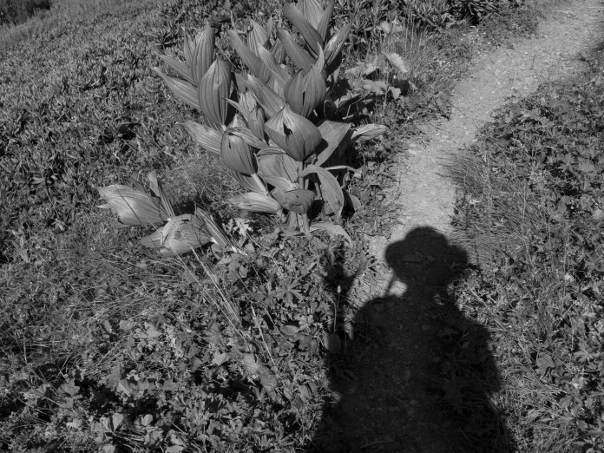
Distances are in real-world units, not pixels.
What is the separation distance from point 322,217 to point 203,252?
3.06 feet

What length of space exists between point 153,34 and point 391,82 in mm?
3801

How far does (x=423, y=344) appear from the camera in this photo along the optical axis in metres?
2.96

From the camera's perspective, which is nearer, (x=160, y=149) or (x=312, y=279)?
(x=312, y=279)

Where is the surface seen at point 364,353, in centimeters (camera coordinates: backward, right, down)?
(-293, 40, 82)

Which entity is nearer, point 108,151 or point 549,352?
point 549,352

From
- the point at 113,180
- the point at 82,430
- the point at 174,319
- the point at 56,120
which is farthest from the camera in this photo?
the point at 56,120

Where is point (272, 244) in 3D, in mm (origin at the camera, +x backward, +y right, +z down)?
(-3362, -222, 132)

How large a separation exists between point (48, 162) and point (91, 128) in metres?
0.64

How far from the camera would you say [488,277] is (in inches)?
122

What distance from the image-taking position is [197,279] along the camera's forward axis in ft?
9.48

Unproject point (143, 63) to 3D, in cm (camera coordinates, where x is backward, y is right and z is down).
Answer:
(-632, -221, -227)

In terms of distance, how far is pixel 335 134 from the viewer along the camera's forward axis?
9.66 feet

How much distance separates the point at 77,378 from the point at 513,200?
10.9 feet

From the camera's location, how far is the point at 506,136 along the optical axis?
4258mm

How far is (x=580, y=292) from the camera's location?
110 inches

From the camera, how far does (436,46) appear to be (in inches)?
226

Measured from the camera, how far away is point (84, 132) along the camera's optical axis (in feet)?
15.9

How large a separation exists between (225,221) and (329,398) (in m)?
1.64

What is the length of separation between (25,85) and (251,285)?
603 centimetres

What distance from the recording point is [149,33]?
672cm

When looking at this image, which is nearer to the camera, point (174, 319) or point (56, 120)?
point (174, 319)

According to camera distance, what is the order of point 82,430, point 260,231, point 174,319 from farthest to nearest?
point 260,231 > point 174,319 > point 82,430
